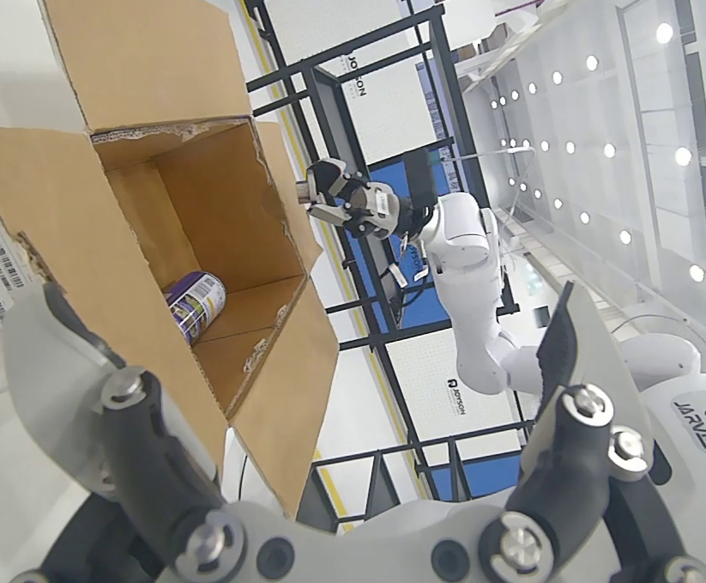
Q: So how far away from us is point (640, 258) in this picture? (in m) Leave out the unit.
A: 5.19
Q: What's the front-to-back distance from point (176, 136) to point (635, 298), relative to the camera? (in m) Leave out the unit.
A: 4.88
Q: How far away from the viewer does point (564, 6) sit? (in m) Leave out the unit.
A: 4.50
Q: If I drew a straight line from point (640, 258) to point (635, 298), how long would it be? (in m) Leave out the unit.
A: 0.54
